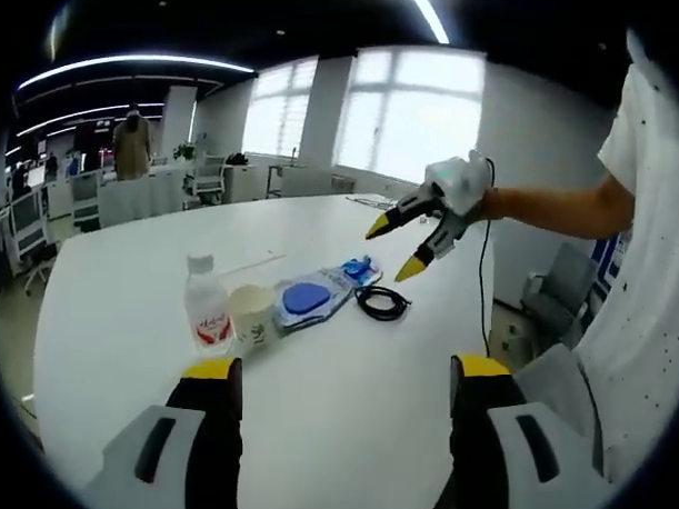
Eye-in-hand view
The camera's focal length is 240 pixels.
**Tell me the distance from the viewpoint to the paper cup at (253, 316). A rough figure will do.**
0.3 m

**Tell me the distance from the viewpoint to point (392, 201). A rough figure will do.**
1.9 m

**Tell me the distance from the viewpoint to point (498, 281). A rough figure will do.**
2.1 m

**Tell me the distance from the viewpoint to point (531, 170). A rough figure will do.**
1.6 m

**Tell me the distance from the viewpoint to point (399, 76). A rough figure will do.**
2.1 m

**Tell me the distance from the viewpoint to point (239, 189). A rough figure will do.**
3.2 m

**How far back from the lens is point (311, 151)? A rough figure will do.**
3.1 m

**the camera and point (530, 201) more than 0.2 m apart?**
Yep

